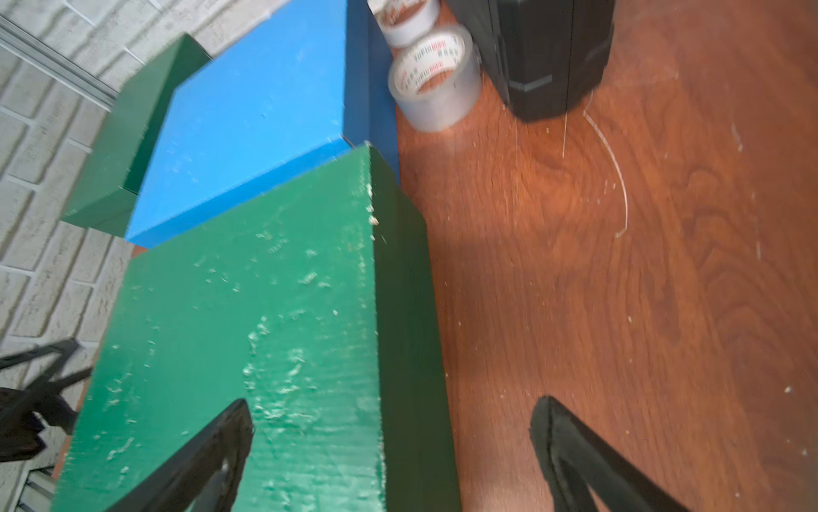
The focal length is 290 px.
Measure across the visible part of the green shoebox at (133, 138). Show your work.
Real span ≈ 38.4 cm
Edge pixels: (90, 227), (185, 34)
Span in pixels = √((185 − 90)² + (227 − 34)²) = 215 px
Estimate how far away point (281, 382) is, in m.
0.173
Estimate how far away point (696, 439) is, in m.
0.166
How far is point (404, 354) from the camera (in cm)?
17.9
